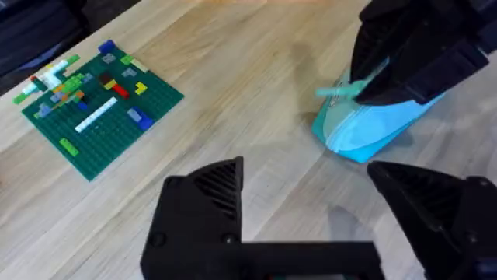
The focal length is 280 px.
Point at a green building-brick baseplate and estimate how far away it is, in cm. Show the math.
Pixel: (109, 135)
Opposite edges: (55, 147), (138, 69)
Size in the image = sqrt((138 - 55)^2 + (147 - 69)^2) = 114 px
True size ≈ 15.2 cm
Depth = focal length * true size / size in the image = 280 * 15.2 / 114 = 37.3 cm
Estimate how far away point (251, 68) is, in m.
0.413
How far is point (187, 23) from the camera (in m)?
0.462
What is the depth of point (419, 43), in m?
0.206
